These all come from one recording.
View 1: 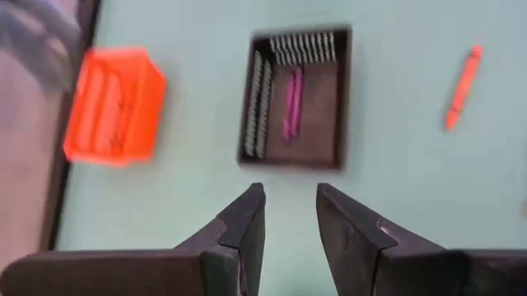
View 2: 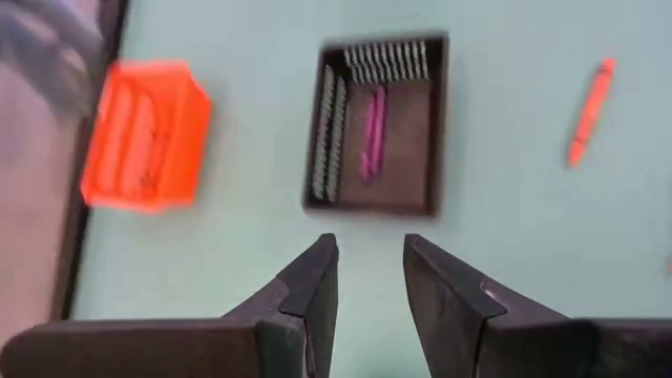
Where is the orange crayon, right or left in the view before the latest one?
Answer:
right
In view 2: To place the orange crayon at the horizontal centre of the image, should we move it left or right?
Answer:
left
